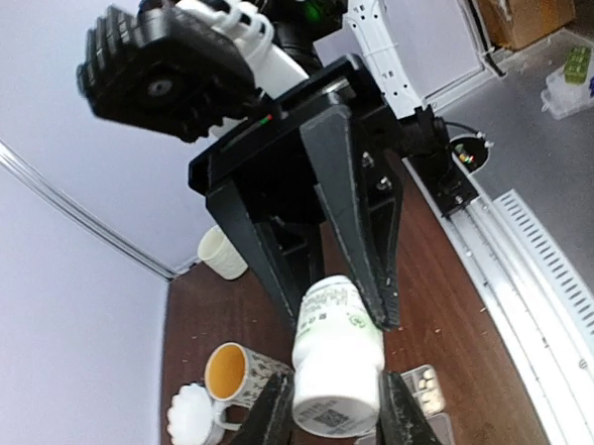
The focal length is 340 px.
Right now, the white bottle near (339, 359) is fourteen millimetres from the gripper tips.
